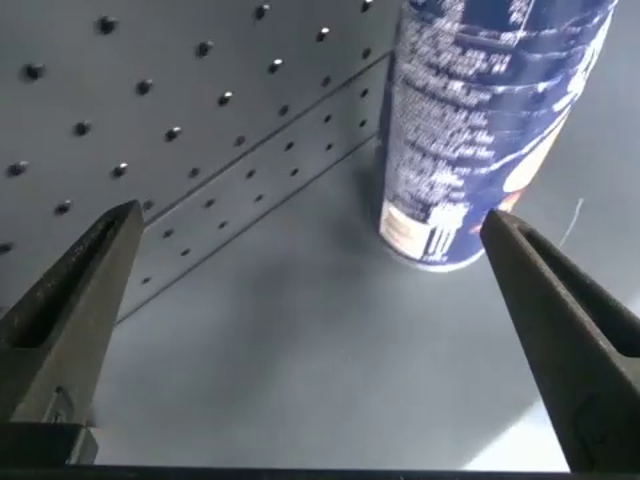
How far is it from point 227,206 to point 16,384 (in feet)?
0.529

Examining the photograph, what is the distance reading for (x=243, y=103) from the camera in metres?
0.179

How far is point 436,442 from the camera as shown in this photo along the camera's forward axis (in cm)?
19.6

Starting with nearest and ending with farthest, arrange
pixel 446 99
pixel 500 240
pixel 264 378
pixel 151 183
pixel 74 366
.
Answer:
pixel 74 366 < pixel 500 240 < pixel 446 99 < pixel 151 183 < pixel 264 378

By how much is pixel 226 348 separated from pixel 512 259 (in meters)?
0.151

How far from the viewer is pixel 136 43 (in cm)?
13.1

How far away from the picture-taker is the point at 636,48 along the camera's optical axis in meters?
0.297

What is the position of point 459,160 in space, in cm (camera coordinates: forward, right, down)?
(15.9, 4.9, -2.8)

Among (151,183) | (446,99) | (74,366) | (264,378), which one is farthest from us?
(264,378)

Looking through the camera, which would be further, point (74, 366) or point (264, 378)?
point (264, 378)

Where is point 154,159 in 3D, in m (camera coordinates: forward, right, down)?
(0.168, -0.066, -0.032)

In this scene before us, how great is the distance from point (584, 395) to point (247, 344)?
16.1cm

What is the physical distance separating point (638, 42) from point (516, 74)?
24.0 cm

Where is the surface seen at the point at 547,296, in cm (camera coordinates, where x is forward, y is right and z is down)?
(9.7, 4.8, 1.2)

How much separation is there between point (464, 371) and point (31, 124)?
0.201 metres

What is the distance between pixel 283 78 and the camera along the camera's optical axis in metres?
0.185

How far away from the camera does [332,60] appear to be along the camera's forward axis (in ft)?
0.651

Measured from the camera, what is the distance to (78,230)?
0.166m

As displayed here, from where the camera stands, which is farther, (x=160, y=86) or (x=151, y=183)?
(x=151, y=183)

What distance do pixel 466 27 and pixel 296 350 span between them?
15.6 cm

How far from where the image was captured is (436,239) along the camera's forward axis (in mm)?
202

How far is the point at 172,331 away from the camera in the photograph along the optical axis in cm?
22.3

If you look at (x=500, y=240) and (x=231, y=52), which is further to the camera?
(x=231, y=52)
